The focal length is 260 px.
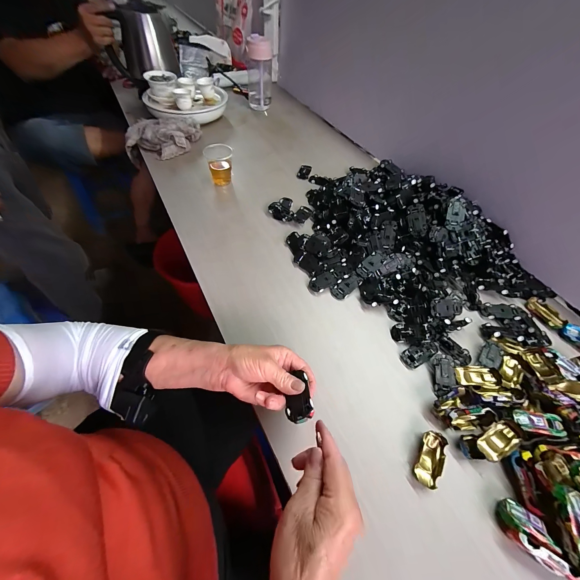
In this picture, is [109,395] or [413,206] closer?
[109,395]

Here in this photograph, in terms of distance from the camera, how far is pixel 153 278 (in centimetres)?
129.4

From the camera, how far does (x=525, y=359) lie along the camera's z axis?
0.403 metres

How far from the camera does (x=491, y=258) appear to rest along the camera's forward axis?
477 millimetres

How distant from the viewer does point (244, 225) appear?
1.864ft

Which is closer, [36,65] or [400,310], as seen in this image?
[400,310]

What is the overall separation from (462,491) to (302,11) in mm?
1101

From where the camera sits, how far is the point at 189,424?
51.0 cm

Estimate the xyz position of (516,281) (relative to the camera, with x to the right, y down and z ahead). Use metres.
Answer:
(0.437, -0.017, 0.496)

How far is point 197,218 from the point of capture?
1.919ft

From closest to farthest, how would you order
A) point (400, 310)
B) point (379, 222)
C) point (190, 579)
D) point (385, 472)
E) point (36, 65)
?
point (190, 579) → point (385, 472) → point (400, 310) → point (379, 222) → point (36, 65)

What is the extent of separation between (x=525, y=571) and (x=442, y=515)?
0.276 feet

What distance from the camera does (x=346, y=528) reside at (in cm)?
19.5

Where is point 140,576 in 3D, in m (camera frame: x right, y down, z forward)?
(-0.128, 0.245, 0.219)

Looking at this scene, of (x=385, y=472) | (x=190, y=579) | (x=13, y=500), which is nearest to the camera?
(x=13, y=500)

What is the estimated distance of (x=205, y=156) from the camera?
60.1 centimetres

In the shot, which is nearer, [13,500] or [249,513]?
[13,500]

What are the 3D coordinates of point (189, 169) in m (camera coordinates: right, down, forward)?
(-0.265, -0.316, 0.673)

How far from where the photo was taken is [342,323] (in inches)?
17.36

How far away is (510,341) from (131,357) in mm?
575

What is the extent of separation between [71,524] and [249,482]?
35.6cm

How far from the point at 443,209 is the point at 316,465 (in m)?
0.496

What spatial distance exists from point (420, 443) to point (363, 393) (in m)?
0.092
